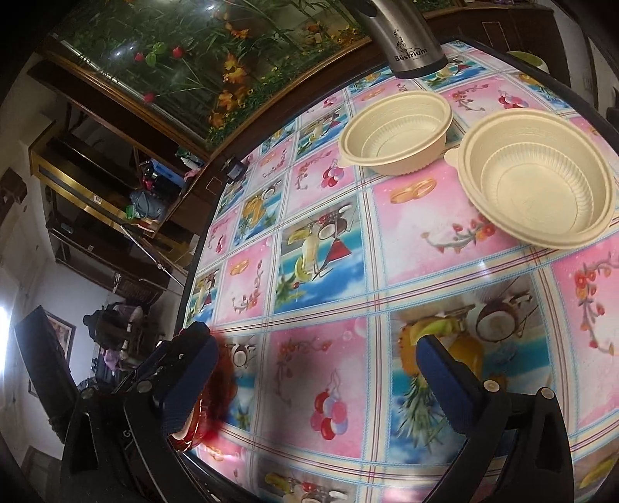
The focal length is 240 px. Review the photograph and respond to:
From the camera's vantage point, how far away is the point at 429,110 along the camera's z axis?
0.726 feet

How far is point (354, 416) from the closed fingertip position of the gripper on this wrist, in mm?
97

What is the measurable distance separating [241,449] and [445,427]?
0.23 metres

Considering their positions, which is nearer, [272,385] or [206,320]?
[272,385]

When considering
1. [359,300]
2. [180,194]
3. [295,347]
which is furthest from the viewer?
[180,194]

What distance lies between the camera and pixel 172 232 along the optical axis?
1971 mm

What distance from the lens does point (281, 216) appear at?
1.192 feet

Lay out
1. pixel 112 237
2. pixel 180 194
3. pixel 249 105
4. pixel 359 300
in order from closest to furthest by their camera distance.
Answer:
pixel 359 300 → pixel 249 105 → pixel 180 194 → pixel 112 237

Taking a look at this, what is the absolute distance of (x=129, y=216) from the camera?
158.2 cm

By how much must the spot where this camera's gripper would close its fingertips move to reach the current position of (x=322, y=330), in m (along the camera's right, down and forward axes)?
(0.005, 0.026, 0.097)

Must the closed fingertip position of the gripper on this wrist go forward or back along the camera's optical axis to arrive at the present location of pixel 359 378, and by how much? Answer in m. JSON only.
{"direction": "forward", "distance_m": 0.051}

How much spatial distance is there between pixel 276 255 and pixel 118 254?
3917 mm

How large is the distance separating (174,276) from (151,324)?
1361 millimetres

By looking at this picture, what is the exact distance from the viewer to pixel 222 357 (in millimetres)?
312

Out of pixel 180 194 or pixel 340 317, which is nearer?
pixel 340 317

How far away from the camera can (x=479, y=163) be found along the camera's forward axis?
0.504 feet

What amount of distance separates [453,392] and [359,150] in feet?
0.93

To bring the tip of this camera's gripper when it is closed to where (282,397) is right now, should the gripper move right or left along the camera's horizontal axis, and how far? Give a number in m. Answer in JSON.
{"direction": "left", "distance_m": 0.035}

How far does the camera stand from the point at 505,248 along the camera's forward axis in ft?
0.47

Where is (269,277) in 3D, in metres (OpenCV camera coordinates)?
(-0.063, 0.014, 0.318)

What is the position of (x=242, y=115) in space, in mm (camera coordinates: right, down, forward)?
(-422, -866, 1126)

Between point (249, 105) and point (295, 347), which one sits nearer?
point (295, 347)

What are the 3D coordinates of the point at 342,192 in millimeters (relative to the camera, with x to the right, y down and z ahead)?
(34, -94, 293)

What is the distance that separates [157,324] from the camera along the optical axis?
2976mm

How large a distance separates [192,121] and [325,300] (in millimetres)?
1550

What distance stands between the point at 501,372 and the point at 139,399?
19.4 centimetres

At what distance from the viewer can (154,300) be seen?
11.194 feet
